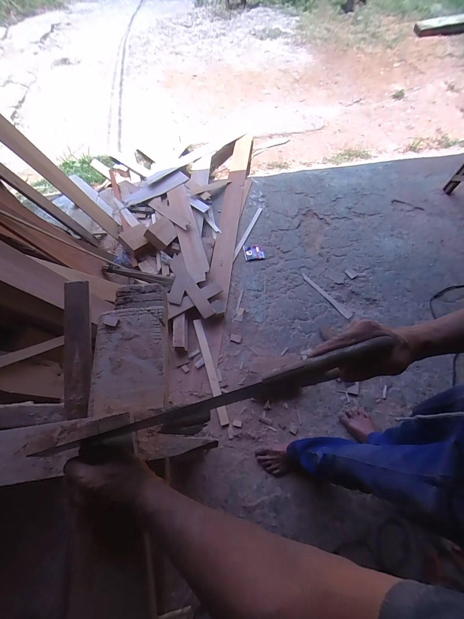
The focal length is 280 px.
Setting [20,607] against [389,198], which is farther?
[389,198]

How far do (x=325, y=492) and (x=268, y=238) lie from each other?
1174 millimetres

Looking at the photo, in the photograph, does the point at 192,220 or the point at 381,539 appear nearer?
the point at 381,539

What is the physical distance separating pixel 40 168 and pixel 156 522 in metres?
1.167

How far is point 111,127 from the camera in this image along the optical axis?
2.015 m

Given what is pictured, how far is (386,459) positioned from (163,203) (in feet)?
4.864

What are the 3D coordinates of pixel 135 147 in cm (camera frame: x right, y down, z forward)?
(-63.1, -106.0, 186.3)

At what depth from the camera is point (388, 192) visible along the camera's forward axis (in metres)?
1.637

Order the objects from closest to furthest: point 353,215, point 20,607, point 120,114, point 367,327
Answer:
point 367,327, point 20,607, point 353,215, point 120,114

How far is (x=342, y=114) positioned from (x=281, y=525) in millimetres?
2606

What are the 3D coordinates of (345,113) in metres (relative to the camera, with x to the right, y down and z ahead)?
(0.867, -1.490, 2.162)

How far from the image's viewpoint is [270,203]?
1.620 metres

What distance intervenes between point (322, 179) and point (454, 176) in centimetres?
70.0

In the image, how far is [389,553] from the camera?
3.154ft

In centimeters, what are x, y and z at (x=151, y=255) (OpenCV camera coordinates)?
(-40.6, -27.2, 142.6)

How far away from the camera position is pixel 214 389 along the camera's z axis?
3.946 feet

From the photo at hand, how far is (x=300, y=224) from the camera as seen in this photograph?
61.87 inches

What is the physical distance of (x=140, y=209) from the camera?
1540 millimetres

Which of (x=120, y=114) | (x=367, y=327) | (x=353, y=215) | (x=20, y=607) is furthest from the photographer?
(x=120, y=114)

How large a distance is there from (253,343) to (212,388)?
0.268 metres

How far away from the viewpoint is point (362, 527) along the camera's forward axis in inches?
39.54

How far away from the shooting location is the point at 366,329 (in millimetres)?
369

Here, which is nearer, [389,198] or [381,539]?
[381,539]
